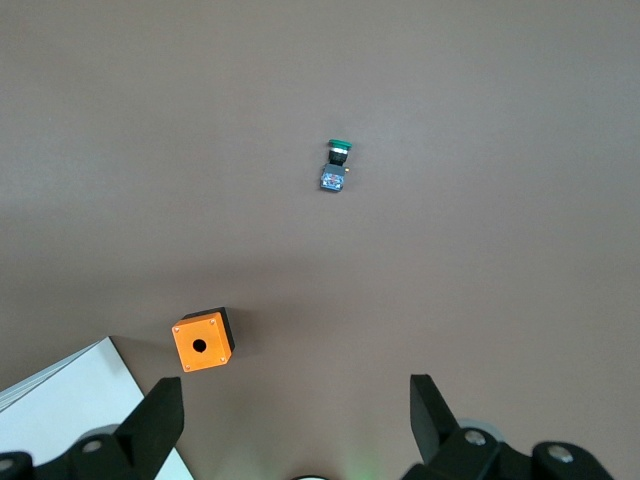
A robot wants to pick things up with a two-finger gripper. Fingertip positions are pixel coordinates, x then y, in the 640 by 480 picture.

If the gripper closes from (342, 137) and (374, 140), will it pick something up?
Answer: No

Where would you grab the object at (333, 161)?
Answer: [[319, 162], [351, 169]]

